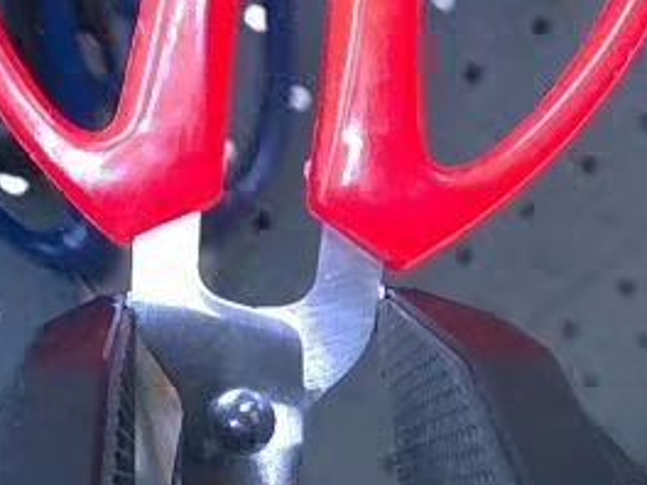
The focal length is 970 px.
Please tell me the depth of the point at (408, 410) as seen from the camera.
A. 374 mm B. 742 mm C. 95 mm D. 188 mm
C.
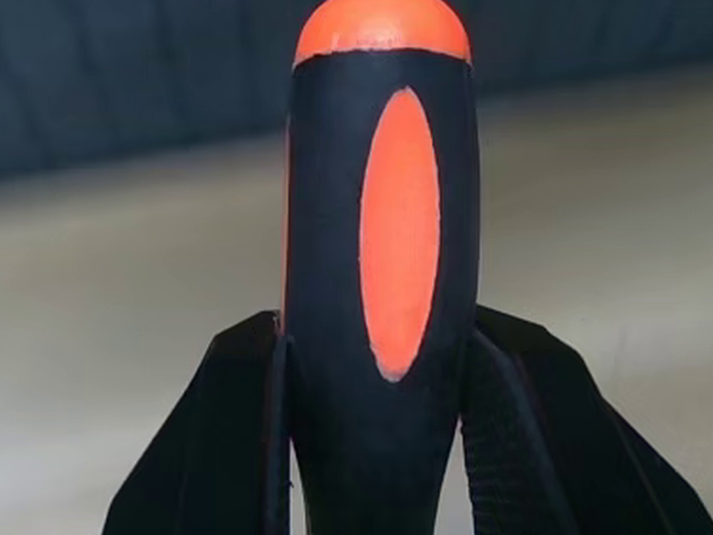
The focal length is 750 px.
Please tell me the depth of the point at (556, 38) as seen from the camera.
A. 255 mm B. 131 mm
A.
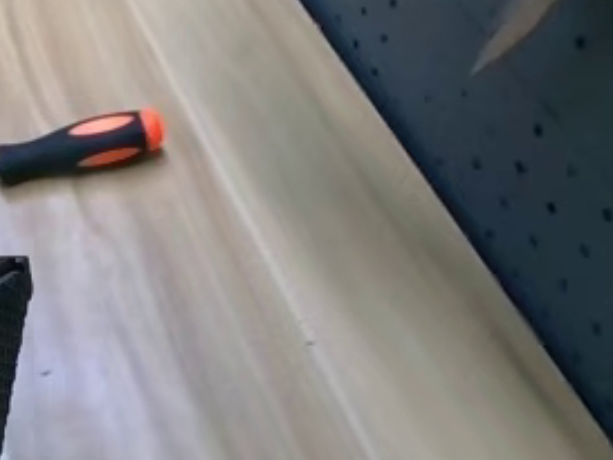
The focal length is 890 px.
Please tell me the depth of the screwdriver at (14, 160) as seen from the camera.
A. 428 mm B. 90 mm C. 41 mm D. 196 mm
A.
